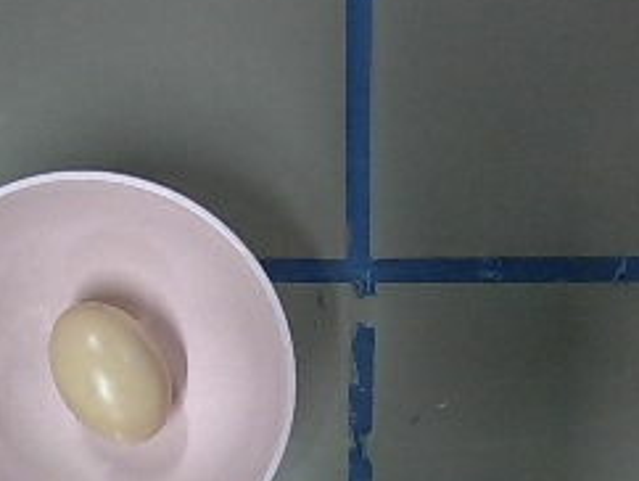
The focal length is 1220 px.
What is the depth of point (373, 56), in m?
0.484
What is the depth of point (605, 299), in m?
0.496
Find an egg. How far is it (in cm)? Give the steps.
Position in the image: (112, 366)
Opposite edges: (59, 319), (164, 423)
Size in the image = √((164 - 59)² + (423 - 319)²) = 148 px
Actual size ≈ 5.6 cm
Distance = focal length × actual size / size in the image = 1220 × 5.6 / 148 = 46.2 cm
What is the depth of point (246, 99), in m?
0.487
